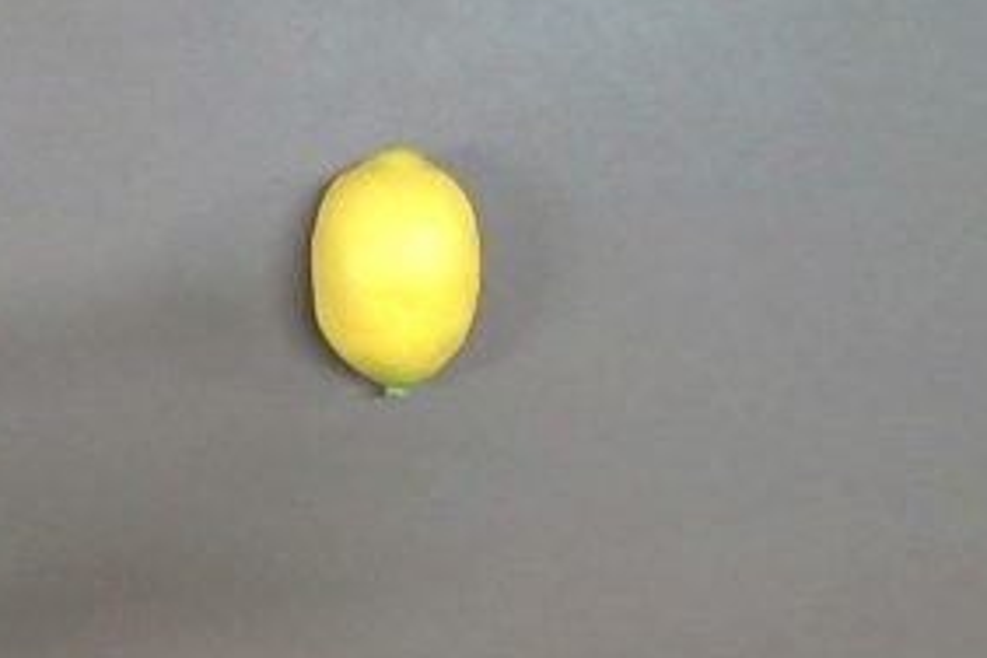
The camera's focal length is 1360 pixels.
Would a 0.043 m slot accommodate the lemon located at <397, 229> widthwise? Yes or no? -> No
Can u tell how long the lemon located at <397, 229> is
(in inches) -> 3.6 in
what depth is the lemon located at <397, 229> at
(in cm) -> 49.0 cm
